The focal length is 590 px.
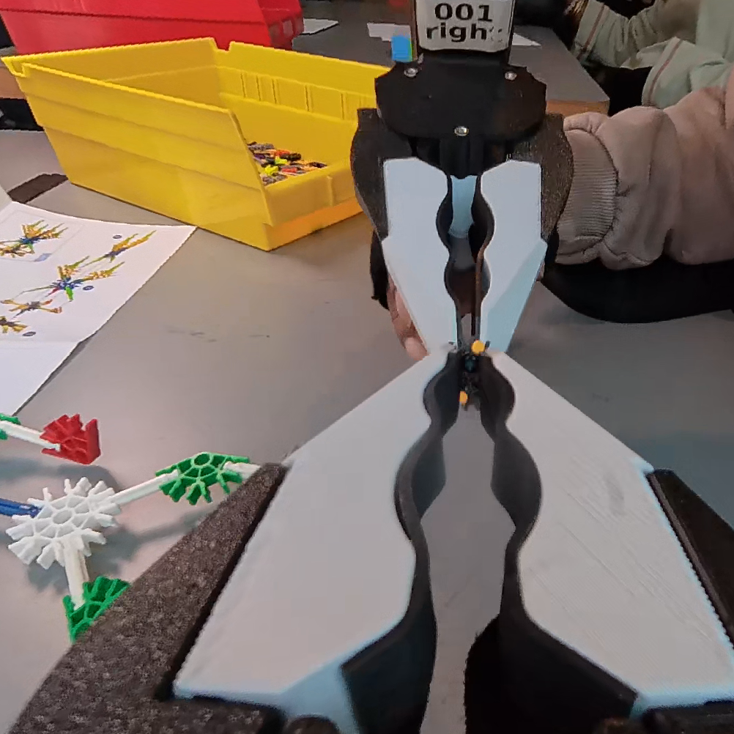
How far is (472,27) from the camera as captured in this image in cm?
25.5

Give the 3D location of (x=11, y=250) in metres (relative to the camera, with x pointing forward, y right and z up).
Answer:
(0.505, -0.252, 0.081)

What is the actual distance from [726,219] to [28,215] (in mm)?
528

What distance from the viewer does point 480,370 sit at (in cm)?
12.9

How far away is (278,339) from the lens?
384mm

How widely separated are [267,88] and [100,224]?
24.5 centimetres

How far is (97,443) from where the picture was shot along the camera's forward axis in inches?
11.44

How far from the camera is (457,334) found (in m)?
0.205

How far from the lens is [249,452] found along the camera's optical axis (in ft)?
0.976

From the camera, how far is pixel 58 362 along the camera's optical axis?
0.372 meters

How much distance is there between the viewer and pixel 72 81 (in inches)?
20.82

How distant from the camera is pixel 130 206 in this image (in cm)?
58.4

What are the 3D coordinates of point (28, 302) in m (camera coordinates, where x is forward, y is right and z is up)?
(0.436, -0.210, 0.037)

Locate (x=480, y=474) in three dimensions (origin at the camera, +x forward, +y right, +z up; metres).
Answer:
(0.270, 0.057, -0.052)
